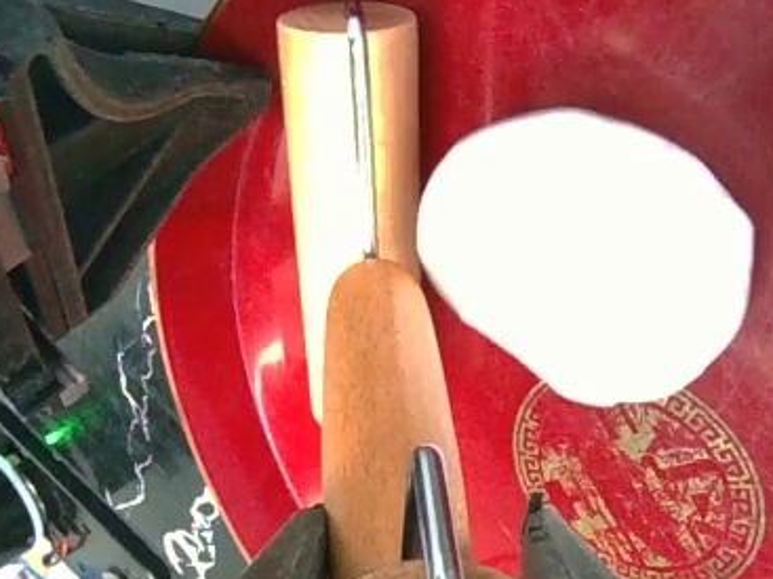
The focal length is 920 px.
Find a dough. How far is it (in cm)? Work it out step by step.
Pixel: (584, 228)
Edge pixels: (457, 145), (724, 350)
Size in pixels = √((724 - 457)² + (350 - 145)²) = 337 px
Physical size ≈ 7.1 cm
Depth = focal length × physical size / size in pixels = 920 × 7.1 / 337 = 19.4 cm
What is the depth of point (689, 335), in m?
0.19
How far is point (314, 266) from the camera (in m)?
0.22
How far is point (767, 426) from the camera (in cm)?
20.4
